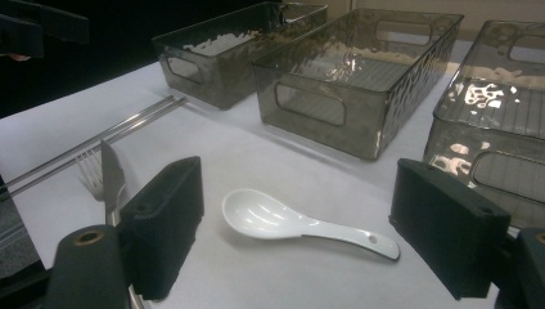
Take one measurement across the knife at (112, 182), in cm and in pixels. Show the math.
Physical size ~ 2.2 cm
Opposite edges: (102, 183), (124, 182)
Apparent size = sqrt((124 - 102)**2 + (183 - 182)**2) = 22 px
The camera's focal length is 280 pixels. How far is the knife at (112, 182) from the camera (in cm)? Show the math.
Depth = focal length * physical size / apparent size = 280 * 2.2 / 22 = 28.0 cm
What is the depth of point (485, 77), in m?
0.379
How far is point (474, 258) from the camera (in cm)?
6.4
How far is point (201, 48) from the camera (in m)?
0.486
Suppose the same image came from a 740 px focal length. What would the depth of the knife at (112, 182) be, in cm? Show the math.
Depth = focal length * physical size / apparent size = 740 * 2.2 / 22 = 74.0 cm
